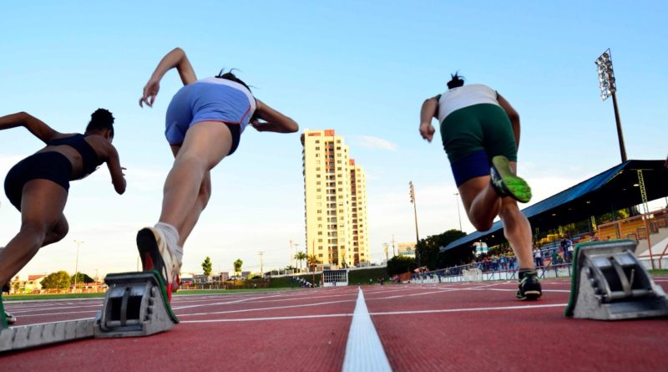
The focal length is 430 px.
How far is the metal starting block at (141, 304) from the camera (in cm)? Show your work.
Endpoints: (95, 320), (179, 320)
Physical size ≈ 36.5 cm
Apparent size = 179 - 95 = 84 px
Distance from the camera = focal length × physical size / apparent size = 430 × 36.5 / 84 = 186.8 cm
